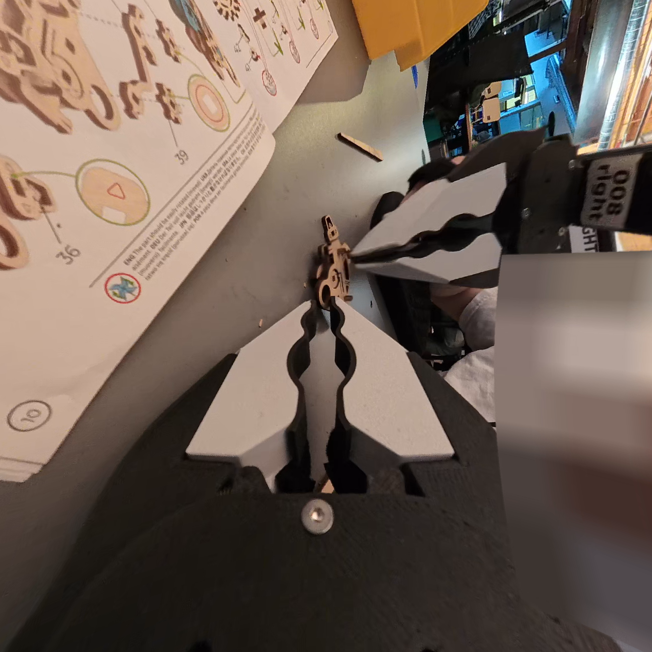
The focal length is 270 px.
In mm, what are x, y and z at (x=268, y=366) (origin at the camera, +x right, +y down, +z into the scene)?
(-19, 13, 90)

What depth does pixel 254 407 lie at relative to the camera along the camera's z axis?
0.076 m

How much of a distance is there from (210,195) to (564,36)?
24.060ft

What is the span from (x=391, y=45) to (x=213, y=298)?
0.316 meters

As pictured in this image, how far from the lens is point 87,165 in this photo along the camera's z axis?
64mm

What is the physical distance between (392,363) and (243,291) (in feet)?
0.222

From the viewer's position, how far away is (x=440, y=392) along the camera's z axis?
8.0 centimetres

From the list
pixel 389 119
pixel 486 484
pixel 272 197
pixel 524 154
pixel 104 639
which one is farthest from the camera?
pixel 389 119

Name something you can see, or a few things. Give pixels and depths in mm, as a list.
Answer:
- small wooden assembly (333,270): 157 mm
- yellow bin (405,24): 243 mm
- open instruction booklet (105,176): 67 mm
- loose wooden strip (360,147): 234 mm

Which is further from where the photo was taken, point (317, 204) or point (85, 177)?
point (317, 204)

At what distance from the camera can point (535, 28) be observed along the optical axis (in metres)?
4.351

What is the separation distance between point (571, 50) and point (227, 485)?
735.5cm

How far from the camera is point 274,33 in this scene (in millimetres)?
141

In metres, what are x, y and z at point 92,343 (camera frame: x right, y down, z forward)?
(-0.058, 0.004, 0.068)

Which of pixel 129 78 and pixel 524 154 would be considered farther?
pixel 524 154

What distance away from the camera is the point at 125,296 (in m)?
0.073

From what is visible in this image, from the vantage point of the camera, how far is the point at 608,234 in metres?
0.569

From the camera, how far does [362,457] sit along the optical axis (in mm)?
71
